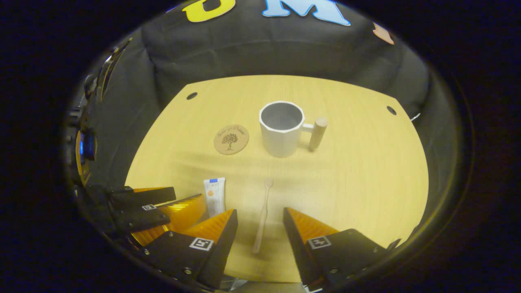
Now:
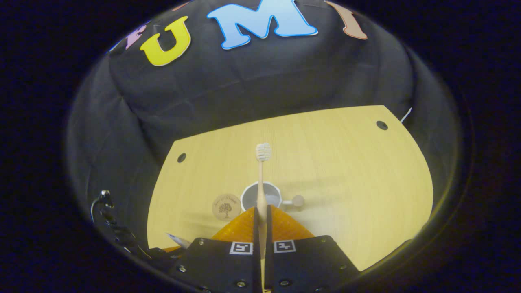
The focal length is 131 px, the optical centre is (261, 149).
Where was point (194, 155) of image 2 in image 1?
[205, 95]
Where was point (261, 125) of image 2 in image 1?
[280, 80]
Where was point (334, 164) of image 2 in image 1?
[344, 121]
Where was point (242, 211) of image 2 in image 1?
[248, 144]
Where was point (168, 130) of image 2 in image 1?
[182, 77]
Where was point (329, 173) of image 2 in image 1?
[339, 127]
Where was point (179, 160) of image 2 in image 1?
[188, 98]
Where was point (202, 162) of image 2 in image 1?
[213, 101]
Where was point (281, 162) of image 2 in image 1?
hidden
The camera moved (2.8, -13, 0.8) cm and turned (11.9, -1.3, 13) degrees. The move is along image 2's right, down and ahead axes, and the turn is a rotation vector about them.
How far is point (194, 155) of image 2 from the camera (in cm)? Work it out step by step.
In image 1: (205, 95)
Lens distortion: too large to triangulate
Estimated depth ≈ 52.5 cm
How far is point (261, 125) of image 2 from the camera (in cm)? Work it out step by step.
In image 1: (280, 80)
Lens distortion: too large to triangulate
Estimated depth ≈ 54.7 cm
